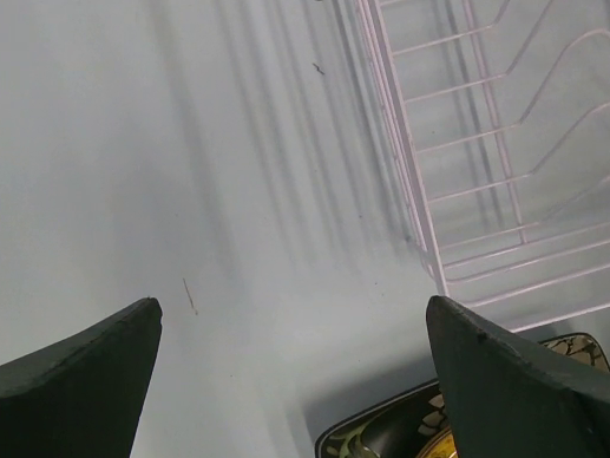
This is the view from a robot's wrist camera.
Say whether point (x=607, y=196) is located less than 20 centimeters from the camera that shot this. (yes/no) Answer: No.
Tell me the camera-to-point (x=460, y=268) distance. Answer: Approx. 30.8 centimeters.
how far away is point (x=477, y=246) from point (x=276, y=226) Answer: Approx. 13.4 centimeters.
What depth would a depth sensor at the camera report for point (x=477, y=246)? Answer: Approx. 30.8 centimeters.
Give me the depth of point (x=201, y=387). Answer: Approx. 30.5 centimeters.
